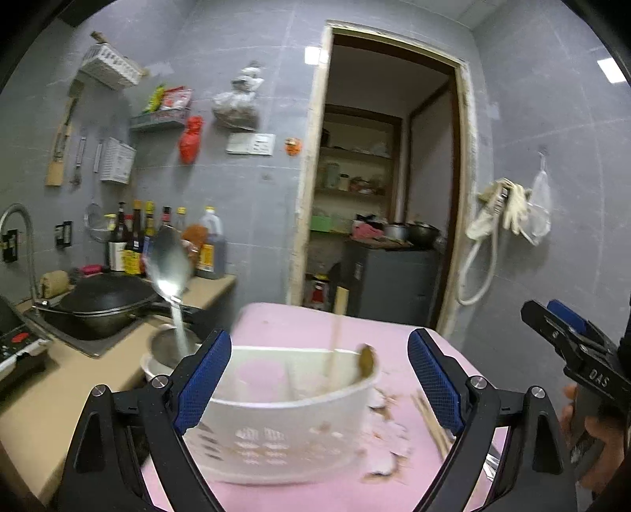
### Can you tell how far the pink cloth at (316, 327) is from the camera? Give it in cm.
Around 51.0 centimetres.

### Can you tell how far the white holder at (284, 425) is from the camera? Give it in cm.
Around 14.2 centimetres.

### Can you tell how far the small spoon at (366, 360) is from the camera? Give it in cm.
Around 19.1 centimetres.

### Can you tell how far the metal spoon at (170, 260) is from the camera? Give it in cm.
Around 16.0 centimetres.

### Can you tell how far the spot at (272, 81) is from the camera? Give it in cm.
Around 75.5 centimetres.

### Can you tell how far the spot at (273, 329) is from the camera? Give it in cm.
Around 47.6 centimetres.

